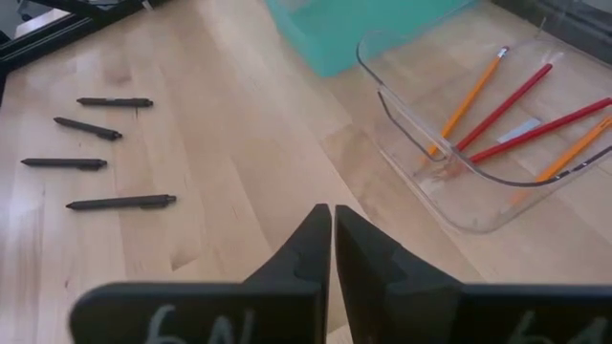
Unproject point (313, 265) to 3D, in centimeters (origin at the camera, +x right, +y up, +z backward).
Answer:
(0.2, -1.9, -6.5)

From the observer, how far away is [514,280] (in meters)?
0.229

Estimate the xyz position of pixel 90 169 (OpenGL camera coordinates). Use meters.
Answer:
(-0.269, 0.004, -0.386)

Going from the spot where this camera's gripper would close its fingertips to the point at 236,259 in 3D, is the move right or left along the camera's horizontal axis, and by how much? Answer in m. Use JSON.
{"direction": "left", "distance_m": 0.073}

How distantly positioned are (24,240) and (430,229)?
1.427ft

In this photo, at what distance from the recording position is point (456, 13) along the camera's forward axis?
15.18 inches

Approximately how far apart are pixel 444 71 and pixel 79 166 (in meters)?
0.457

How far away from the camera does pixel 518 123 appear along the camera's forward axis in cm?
29.2

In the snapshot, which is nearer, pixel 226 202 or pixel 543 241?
pixel 543 241

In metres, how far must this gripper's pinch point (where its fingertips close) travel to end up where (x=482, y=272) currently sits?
0.186

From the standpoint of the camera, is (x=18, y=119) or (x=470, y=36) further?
(x=18, y=119)

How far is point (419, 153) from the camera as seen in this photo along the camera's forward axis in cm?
29.9

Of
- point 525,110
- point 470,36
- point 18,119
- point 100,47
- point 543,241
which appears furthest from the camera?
point 100,47

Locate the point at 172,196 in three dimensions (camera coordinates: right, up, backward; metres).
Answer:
(-0.142, -0.025, -0.332)

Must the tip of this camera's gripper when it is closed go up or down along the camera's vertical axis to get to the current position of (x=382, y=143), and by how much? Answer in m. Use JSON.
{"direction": "up", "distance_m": 0.048}

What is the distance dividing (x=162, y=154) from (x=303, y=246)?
1.135ft

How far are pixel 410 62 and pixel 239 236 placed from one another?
0.892 feet

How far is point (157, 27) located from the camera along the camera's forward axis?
533mm

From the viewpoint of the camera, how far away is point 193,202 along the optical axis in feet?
1.070

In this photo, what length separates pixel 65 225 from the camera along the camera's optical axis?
0.348 m

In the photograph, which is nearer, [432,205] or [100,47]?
[432,205]

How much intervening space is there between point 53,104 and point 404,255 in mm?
601

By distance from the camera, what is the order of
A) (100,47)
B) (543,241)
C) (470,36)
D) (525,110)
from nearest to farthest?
(543,241) < (525,110) < (470,36) < (100,47)

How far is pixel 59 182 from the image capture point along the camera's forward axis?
1.267 feet

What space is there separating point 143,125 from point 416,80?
13.51 inches

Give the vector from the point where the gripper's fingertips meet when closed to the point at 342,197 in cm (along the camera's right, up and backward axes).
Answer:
(2.4, -0.5, -18.3)

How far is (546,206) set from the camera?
0.250m
